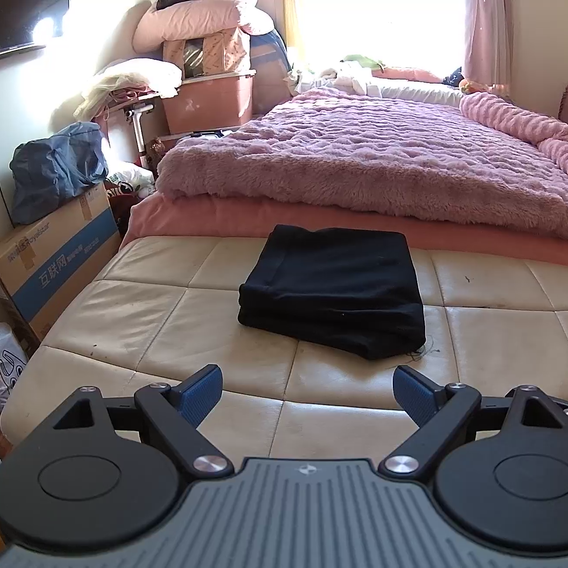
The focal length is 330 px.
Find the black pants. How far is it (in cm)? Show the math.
Pixel: (332, 291)
Opposite edges: (239, 285), (421, 298)
Apparent size = √((421 − 239)² + (298 − 285)²) = 182 px
True size ≈ 24.3 cm
Depth = focal length × true size ÷ apparent size = 330 × 24.3 ÷ 182 = 44.1 cm
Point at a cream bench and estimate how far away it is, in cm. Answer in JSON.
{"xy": [131, 315], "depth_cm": 44.4}
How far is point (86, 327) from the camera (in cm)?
42.4
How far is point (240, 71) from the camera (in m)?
1.56
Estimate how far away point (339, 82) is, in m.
1.86
